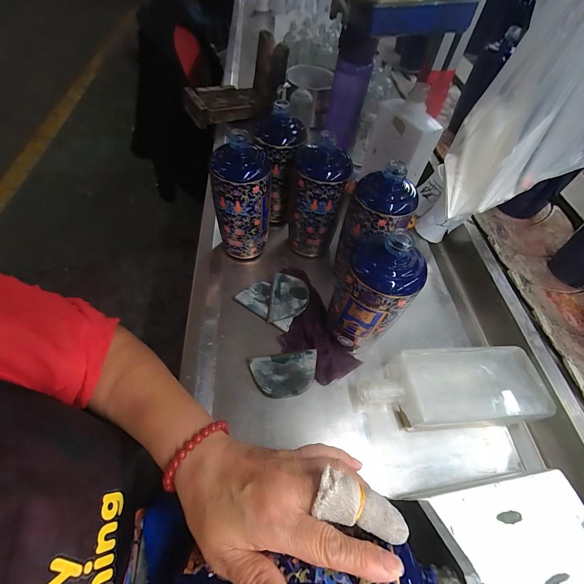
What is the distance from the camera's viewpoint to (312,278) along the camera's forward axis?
0.511 meters

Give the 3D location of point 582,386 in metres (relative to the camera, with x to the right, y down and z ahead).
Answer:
(0.372, 0.122, 0.379)

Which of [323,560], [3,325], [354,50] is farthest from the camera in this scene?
[354,50]

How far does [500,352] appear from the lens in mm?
385

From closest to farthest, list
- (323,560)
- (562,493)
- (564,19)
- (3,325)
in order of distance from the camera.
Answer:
(323,560) < (3,325) < (564,19) < (562,493)

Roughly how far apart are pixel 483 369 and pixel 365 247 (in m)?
0.221

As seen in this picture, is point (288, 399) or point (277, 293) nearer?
point (288, 399)

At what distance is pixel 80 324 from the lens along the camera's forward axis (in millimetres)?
275

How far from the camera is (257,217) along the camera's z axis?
0.420 m

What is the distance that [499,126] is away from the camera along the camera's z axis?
30.6 cm

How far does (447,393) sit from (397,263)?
0.591ft

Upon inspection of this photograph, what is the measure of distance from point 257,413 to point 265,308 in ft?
0.488

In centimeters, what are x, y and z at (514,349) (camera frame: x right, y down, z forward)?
(29.4, 7.7, 39.1)

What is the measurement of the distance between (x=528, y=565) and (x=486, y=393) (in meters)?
0.154

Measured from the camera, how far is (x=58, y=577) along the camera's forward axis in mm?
174

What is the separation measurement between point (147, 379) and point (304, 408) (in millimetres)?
189

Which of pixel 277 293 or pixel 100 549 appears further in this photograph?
pixel 277 293

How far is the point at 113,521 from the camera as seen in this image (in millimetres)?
215

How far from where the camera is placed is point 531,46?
267 mm

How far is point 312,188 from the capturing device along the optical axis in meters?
0.397

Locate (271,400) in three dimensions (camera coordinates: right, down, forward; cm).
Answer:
(-2.6, 13.9, 36.6)

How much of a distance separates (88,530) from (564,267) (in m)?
0.685

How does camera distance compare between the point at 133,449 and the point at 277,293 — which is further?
the point at 277,293
